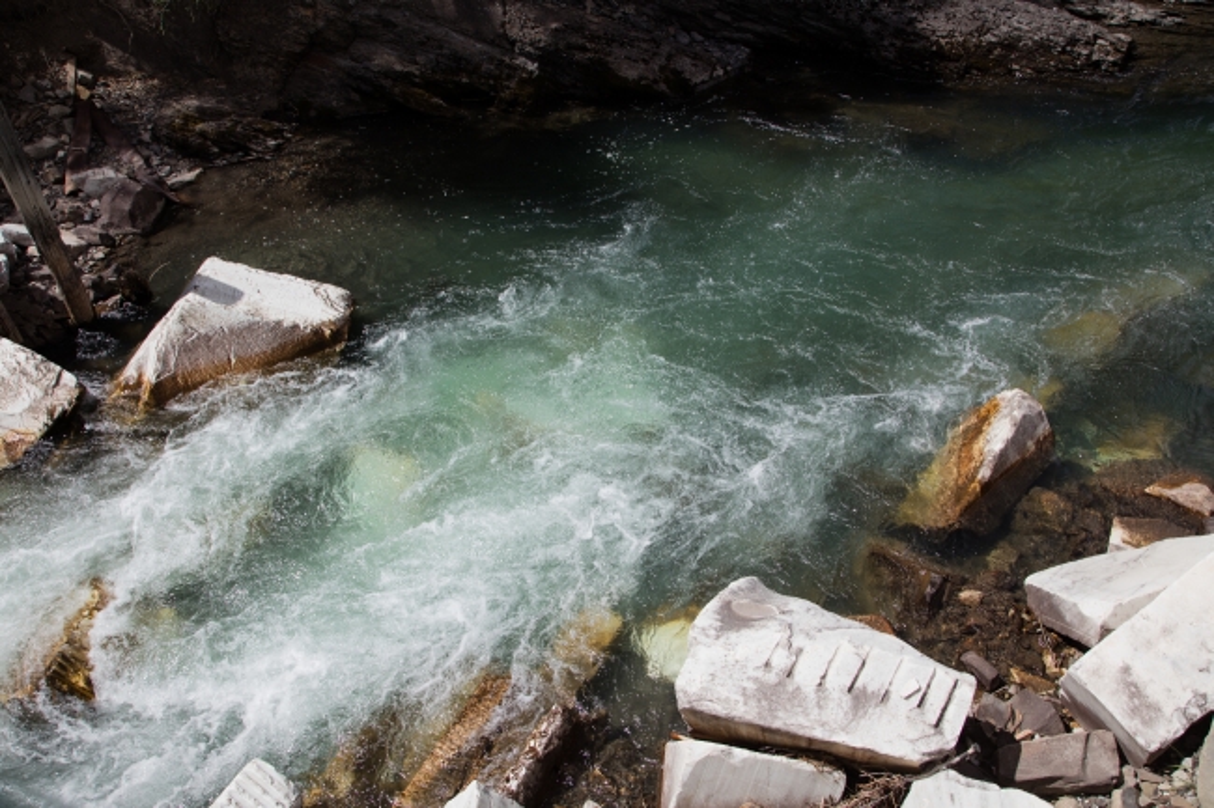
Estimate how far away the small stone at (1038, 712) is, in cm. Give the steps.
Opposite edges: (1017, 728), (1066, 728)
Physical size ≈ 24.2 cm
Size in pixels = 1066 − 1017 = 49 px
Focal length ≈ 900 px
Distance from the camera = focal length × physical size ÷ size in pixels = 900 × 24.2 ÷ 49 = 444.5 cm
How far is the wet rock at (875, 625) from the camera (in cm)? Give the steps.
Opposite edges: (850, 615), (895, 635)
Physical size ≈ 27.5 cm
Size in pixels = √((895 − 850)² + (635 − 615)²) = 49 px
Distance from the camera = focal length × physical size ÷ size in pixels = 900 × 27.5 ÷ 49 = 505.1 cm
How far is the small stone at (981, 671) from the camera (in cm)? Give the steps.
Opposite edges: (964, 652), (998, 687)
Physical size ≈ 25.9 cm
Size in pixels = √((998 − 964)² + (687 − 652)²) = 49 px
Distance from the camera = focal length × physical size ÷ size in pixels = 900 × 25.9 ÷ 49 = 475.7 cm
